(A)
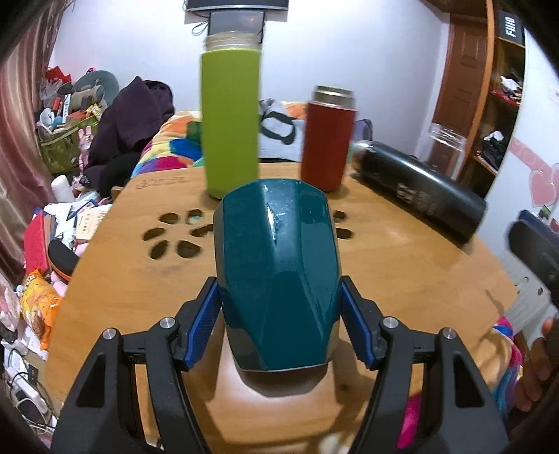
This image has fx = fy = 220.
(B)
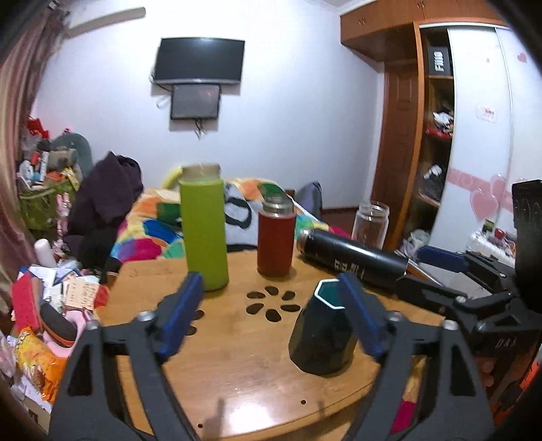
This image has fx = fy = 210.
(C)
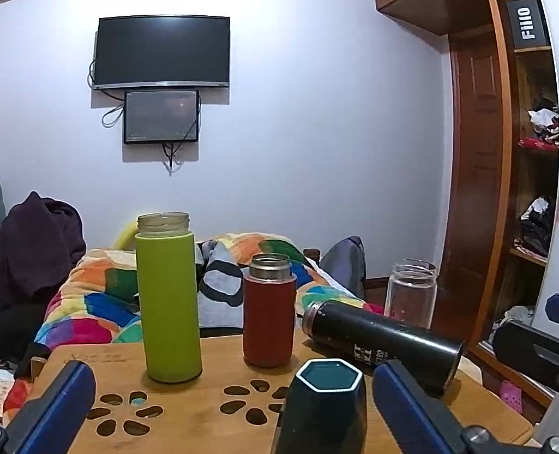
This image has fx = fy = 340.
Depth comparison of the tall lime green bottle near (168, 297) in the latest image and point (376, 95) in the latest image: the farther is point (376, 95) in the latest image.
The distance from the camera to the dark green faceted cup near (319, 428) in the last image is 186 mm.
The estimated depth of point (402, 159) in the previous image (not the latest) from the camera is 1967 mm.
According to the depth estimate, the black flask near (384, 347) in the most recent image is 352 mm from the camera.
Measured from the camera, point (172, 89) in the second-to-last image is 1308 mm away.
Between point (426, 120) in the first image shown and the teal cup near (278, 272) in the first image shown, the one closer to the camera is the teal cup near (278, 272) in the first image shown.
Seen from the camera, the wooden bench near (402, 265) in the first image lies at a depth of 177 mm.
